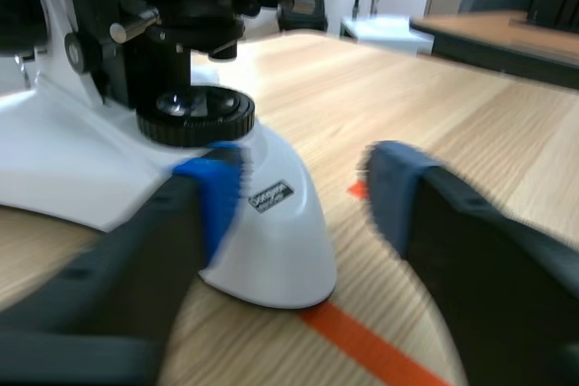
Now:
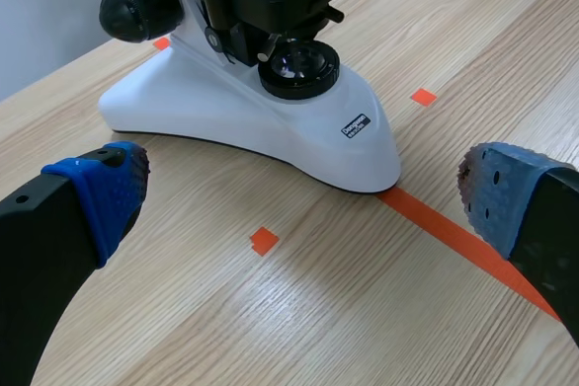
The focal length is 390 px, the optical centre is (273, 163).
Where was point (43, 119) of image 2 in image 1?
out of view
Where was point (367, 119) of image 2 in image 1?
[288, 190]
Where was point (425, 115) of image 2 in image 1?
[365, 212]
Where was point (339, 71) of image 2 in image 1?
[254, 121]
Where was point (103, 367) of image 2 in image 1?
out of view
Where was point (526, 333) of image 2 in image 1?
out of view
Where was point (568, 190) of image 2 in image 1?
on the gripper
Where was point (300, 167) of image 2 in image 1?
hidden
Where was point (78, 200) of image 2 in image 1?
on the gripper
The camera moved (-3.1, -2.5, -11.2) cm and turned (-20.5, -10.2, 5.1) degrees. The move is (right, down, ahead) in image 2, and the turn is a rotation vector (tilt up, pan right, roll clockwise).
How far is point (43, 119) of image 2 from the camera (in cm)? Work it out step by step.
Same point in image 1: out of view, so can't triangulate
Depth ≈ 44.7 cm
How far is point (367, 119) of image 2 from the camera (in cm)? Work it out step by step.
Same point in image 1: (288, 190)
Lens distortion: small
Without the rotation = (288, 190) rotated by (20.5, 10.2, -5.1) degrees = (358, 41)
Shift in y = 41 - 119 = -78 px
Pixels from centre = 41 - 163 = -122 px
Depth = (focal length · move down - pixels from centre · move ahead) / shift = (390 · (-2.5) - (-122) · (-11.2)) / (-78) = (-975 - 1366.4) / (-78) = -2341.4 / (-78) = 30.0 cm
